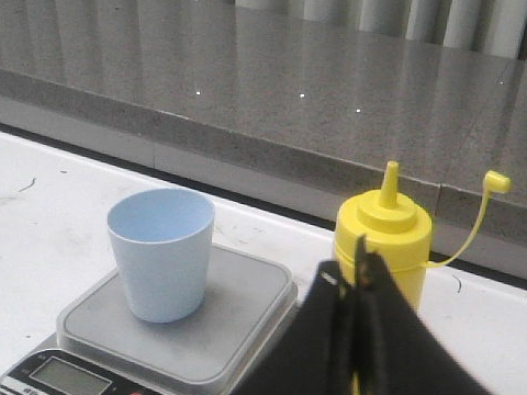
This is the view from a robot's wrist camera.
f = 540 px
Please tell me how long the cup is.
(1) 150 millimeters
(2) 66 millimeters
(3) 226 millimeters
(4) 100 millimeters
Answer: 4
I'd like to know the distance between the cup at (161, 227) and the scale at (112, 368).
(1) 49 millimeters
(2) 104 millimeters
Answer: 2
